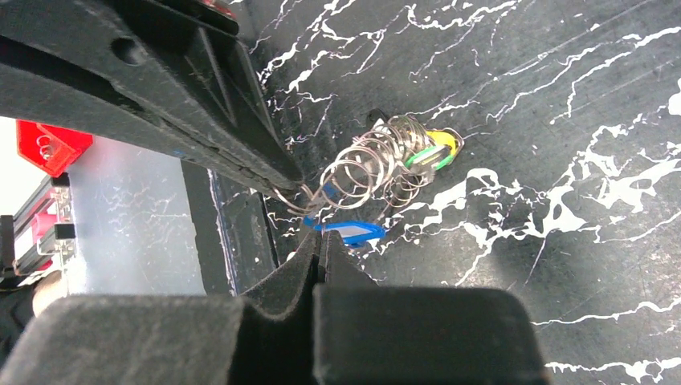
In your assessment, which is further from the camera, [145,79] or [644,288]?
[644,288]

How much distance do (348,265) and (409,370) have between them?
0.237 ft

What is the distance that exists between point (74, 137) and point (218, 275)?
16.87 inches

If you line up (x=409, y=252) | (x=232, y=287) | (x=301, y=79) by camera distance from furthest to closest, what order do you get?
(x=232, y=287), (x=301, y=79), (x=409, y=252)

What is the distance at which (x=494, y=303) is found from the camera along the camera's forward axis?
0.108 ft

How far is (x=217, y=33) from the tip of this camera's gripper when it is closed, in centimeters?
10.2

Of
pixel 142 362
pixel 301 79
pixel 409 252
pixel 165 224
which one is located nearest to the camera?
pixel 142 362

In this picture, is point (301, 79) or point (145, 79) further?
point (301, 79)

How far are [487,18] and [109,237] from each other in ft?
2.016

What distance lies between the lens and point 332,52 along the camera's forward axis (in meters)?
0.318

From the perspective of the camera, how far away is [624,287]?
0.193 m

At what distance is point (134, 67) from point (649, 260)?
26.0 cm

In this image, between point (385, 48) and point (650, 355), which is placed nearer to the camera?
point (650, 355)

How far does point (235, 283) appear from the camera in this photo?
14.98 inches

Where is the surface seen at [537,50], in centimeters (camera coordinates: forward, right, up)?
(22.3, 12.7, 9.4)

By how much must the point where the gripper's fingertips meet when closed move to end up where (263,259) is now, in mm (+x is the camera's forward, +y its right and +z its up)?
(211, -73, -48)

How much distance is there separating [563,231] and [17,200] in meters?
1.042

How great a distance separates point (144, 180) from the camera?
0.505 metres

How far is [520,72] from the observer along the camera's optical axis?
0.228 meters

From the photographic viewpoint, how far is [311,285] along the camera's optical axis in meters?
0.085

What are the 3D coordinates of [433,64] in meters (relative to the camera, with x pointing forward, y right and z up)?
(0.262, 0.070, 0.099)

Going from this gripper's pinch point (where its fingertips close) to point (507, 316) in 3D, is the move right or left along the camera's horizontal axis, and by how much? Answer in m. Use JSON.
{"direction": "right", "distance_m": 0.023}

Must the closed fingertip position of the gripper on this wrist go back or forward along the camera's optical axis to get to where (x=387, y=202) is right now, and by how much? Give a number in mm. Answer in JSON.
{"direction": "forward", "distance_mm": 130}

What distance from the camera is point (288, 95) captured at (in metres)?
0.346

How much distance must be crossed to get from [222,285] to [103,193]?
1.160 feet

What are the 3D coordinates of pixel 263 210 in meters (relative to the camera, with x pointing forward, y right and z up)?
(0.364, -0.081, -0.015)

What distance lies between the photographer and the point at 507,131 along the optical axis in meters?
0.231
